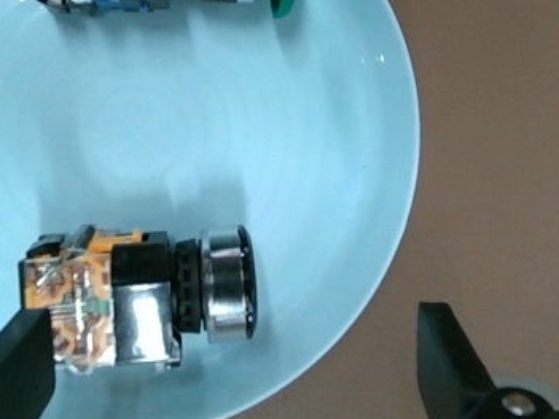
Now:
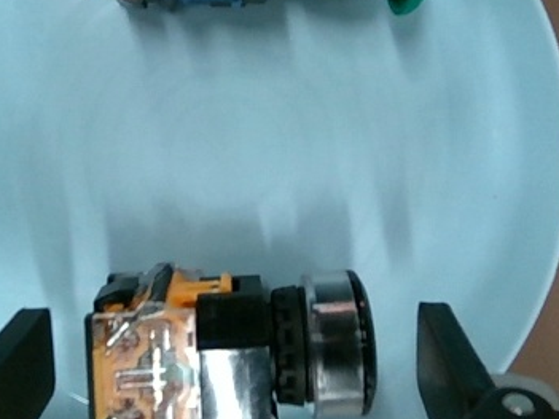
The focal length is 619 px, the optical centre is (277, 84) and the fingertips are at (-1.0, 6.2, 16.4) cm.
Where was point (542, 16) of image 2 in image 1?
[392, 19]
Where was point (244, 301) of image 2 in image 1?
[150, 248]
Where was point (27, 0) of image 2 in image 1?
out of view
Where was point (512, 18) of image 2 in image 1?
[370, 20]
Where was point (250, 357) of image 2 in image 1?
[155, 292]
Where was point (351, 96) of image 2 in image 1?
[243, 84]
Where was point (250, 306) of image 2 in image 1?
[156, 251]
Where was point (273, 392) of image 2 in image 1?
[174, 320]
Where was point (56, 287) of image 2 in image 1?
out of view
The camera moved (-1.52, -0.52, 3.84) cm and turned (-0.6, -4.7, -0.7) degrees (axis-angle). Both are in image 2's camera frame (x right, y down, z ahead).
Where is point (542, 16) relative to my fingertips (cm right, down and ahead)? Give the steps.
Same point in image 1: (392, 19)
Lens distortion: small
Corrected for the turn = (392, 19) rotated by (0.6, 4.7, 0.7) degrees = (446, 13)
Shift in x = 446 − 542 = -96 px
Pixels from centre = 446 − 277 = 169 px
Depth = (focal length × move right − pixels from centre × move ahead) / shift = (619 × (-1.52) − 169 × 3.84) / (-96) = (-940.88 − 648.96) / (-96) = -1589.84 / (-96) = 16.6 cm
Right of the camera = (x − centre x) × depth / focal length = (542 − 277) × 16.6 / 619 = 7.1 cm
Down from the camera = (y − centre y) × depth / focal length = (16 − 84) × 16.6 / 619 = -1.8 cm
Offset = (right, down, depth) − fingertips = (7.1, -1.8, 16.6) − (-1.0, 6.2, 16.4) = (8.1, -8.0, 0.2) cm
Would the fingertips close on that exact spot? no
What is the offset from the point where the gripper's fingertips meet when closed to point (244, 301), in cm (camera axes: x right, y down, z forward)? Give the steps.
Same point in image 1: (150, 248)
Lens distortion: small
Corrected for the turn = (150, 248) rotated by (0.6, 4.7, 0.7) degrees = (201, 238)
Shift in y = 238 − 301 = -63 px
Pixels from centre = 238 − 84 = 154 px
Depth = (focal length × move down − pixels from centre × move ahead) / shift = (619 × (-0.52) − 154 × 3.84) / (-63) = (-321.88 − 591.36) / (-63) = -913.24 / (-63) = 14.5 cm
Right of the camera = (x − centre x) × depth / focal length = (244 − 277) × 14.5 / 619 = -0.8 cm
Down from the camera = (y − centre y) × depth / focal length = (301 − 84) × 14.5 / 619 = 5.1 cm
Offset = (right, down, depth) − fingertips = (-0.8, 5.1, 14.5) − (-1.0, 6.2, 16.4) = (0.2, -1.1, -1.9) cm
Would the fingertips close on that exact spot? maybe
